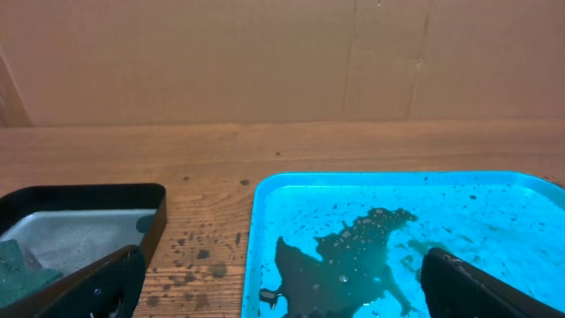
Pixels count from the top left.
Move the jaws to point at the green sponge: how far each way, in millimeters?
241mm left; 145mm down
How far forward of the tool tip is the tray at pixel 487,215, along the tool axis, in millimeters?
~220mm
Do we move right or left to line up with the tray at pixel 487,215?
right
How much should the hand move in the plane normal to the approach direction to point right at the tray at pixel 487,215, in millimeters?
257mm right; 147mm down
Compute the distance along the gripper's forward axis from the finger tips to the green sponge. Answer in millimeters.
~118mm
